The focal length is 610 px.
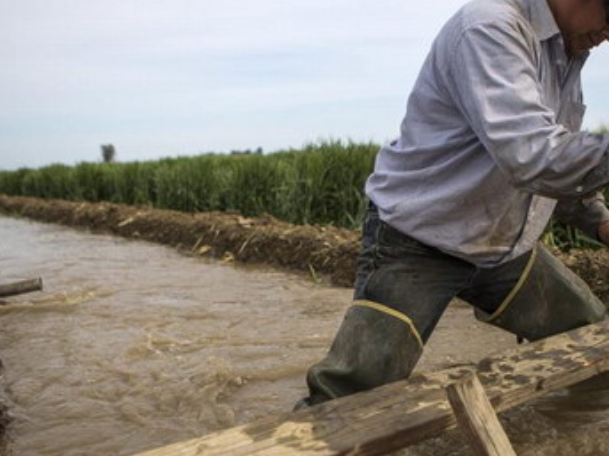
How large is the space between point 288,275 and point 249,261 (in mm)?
870

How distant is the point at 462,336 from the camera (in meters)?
3.33

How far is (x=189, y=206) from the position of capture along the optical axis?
369 inches

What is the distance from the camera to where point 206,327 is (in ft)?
12.5

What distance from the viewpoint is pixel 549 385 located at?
1671mm

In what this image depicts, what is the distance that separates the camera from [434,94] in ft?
6.17

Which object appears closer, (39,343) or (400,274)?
(400,274)

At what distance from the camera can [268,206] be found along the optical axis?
745 cm

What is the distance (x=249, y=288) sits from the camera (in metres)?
4.84

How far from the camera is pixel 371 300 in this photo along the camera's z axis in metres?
1.91

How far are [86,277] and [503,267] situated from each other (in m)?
4.54

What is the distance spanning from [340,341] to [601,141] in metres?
0.91

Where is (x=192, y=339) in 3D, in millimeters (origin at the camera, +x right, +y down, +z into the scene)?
(-627, 640, 3559)

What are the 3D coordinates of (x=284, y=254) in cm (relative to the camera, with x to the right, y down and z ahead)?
(-16, 24, 551)

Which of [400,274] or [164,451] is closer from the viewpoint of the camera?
[164,451]

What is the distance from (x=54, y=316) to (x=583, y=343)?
3.51 m

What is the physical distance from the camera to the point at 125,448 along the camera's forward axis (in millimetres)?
2216

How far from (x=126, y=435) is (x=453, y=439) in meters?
1.20

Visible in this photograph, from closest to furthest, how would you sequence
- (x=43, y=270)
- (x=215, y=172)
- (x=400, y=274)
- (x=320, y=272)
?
(x=400, y=274), (x=320, y=272), (x=43, y=270), (x=215, y=172)

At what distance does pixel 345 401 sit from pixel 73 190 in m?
14.4

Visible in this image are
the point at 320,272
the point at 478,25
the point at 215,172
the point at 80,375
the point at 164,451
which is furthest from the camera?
the point at 215,172

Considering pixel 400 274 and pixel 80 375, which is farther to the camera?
pixel 80 375

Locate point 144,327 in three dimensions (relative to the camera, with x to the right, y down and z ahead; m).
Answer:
(-0.97, 0.62, 3.90)
